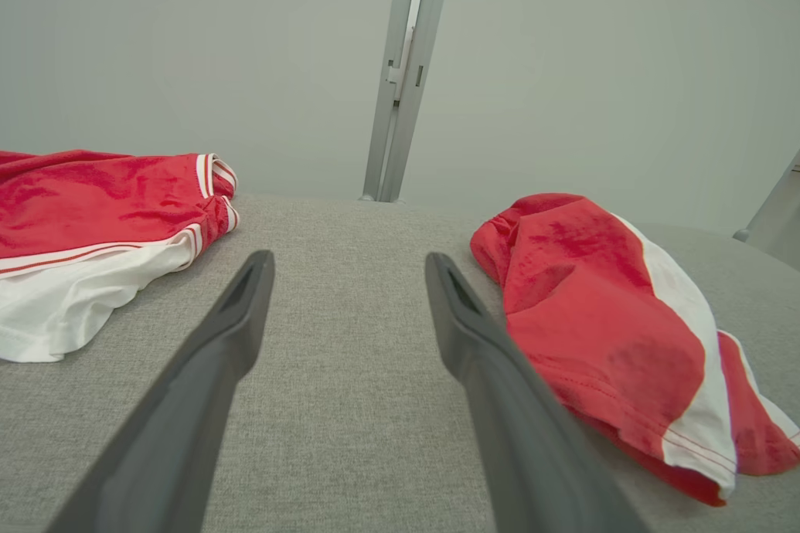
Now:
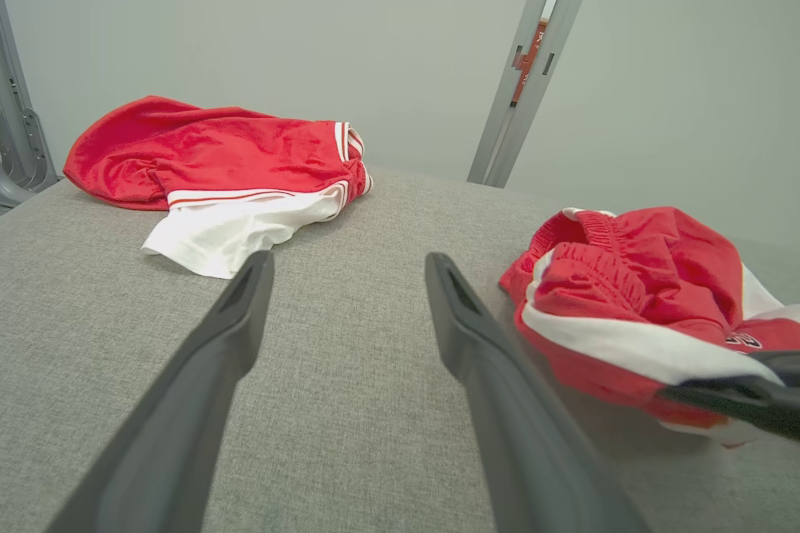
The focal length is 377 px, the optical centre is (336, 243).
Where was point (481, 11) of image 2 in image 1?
[347, 29]
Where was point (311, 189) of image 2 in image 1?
[161, 236]
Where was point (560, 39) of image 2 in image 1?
[426, 51]
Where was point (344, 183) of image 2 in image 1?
[194, 227]
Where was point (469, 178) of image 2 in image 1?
[364, 195]
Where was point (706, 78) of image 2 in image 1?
[557, 78]
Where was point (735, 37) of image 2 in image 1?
[576, 39]
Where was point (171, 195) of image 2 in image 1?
out of view
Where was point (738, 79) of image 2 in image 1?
[584, 76]
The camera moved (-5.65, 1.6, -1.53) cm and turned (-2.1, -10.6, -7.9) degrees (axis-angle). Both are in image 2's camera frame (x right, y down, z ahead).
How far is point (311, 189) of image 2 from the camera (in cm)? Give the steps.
In image 1: (161, 236)
Lens distortion: small
Without the rotation = (161, 236) rotated by (2.1, 10.6, 7.9) degrees = (243, 205)
Shift in x = 243 - 311 = -68 px
Pixels from centre = 243 - 336 = -93 px
Depth = (focal length × move right - pixels from centre × move ahead) / shift = (377 × (-5.65) - (-93) × (-1.53)) / (-68) = (-2130.05 - 142.29) / (-68) = -2272.34 / (-68) = 33.4 cm
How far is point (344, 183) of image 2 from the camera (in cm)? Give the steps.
In image 1: (194, 227)
Lens distortion: small
Without the rotation = (194, 227) rotated by (2.1, 10.6, 7.9) degrees = (273, 200)
Shift in x = 273 - 344 = -71 px
Pixels from centre = 273 - 336 = -63 px
Depth = (focal length × move right - pixels from centre × move ahead) / shift = (377 × (-5.65) - (-63) × (-1.53)) / (-71) = (-2130.05 - 96.39) / (-71) = -2226.44 / (-71) = 31.4 cm
